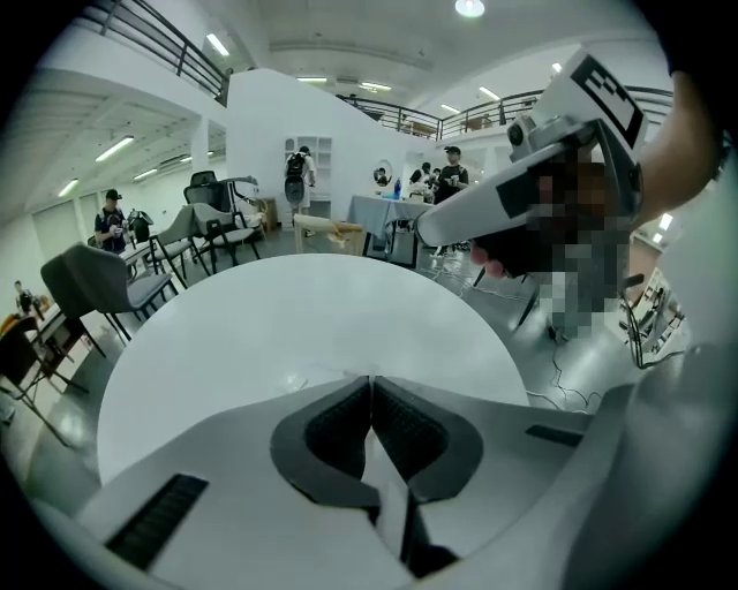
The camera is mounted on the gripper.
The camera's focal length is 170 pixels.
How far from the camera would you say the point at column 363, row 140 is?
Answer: I'd estimate 320.2 centimetres.
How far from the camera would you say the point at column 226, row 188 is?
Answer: I'd estimate 201.2 centimetres.
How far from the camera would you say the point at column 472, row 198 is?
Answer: I'd estimate 9.2 centimetres.
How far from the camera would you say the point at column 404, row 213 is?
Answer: I'd estimate 147.2 centimetres.
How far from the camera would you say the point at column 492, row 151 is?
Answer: I'd estimate 294.5 centimetres.
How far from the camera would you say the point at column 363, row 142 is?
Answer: I'd estimate 323.0 centimetres.
